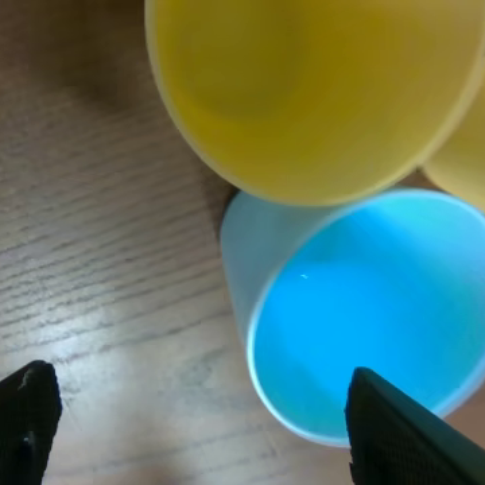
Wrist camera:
<question>Would pushing the light blue cup toward the gripper mean moving it rightward in the camera's view?</question>
<answer>no</answer>
<question>With 12 o'clock as straight ahead, which is closer to the direction of the light blue cup for a viewer in front of the camera looking back at it: 9 o'clock or 3 o'clock?</question>
<answer>9 o'clock</answer>
<question>Swinging the camera right or left would put the yellow bowl located at (318, 88) closer to the centre of view. Which is it?</question>
<answer>right</answer>
